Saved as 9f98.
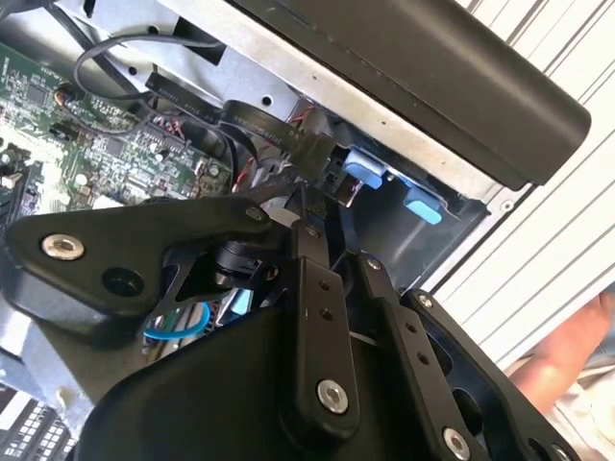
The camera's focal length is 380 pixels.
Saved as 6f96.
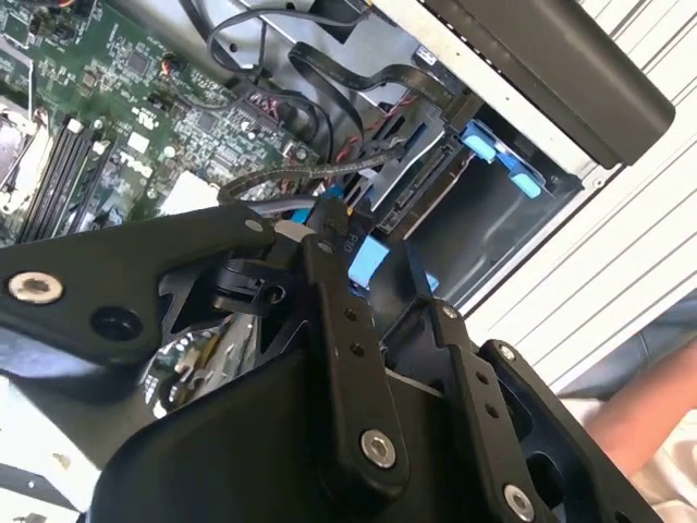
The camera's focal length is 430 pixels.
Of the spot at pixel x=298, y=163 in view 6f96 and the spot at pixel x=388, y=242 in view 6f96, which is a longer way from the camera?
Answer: the spot at pixel x=298, y=163 in view 6f96
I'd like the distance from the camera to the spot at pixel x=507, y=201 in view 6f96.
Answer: Looks like 25.4 centimetres.
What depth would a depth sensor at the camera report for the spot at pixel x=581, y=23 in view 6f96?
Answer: Around 16.9 centimetres.
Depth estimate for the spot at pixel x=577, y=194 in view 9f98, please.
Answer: 33.6 centimetres.
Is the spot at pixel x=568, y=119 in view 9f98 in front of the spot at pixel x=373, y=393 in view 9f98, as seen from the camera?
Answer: No.
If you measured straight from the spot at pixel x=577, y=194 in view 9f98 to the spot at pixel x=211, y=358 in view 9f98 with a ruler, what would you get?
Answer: Approximately 37.6 centimetres.
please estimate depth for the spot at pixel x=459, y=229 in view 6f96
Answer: The camera is 28.2 centimetres from the spot at pixel x=459, y=229 in view 6f96.
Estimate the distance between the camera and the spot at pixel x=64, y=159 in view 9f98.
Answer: I'd say 28.5 centimetres.
